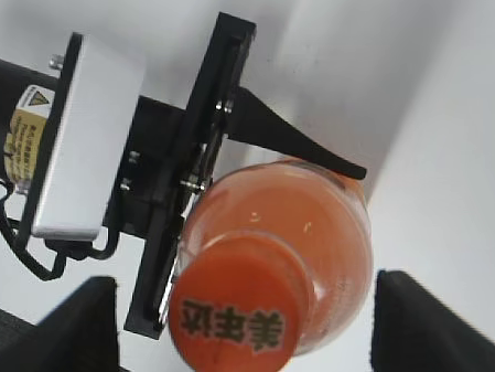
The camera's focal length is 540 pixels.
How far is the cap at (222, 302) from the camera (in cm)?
11.4
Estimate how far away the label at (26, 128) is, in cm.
25.6
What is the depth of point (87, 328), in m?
0.10
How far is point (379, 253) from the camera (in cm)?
34.0
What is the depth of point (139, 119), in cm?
23.8
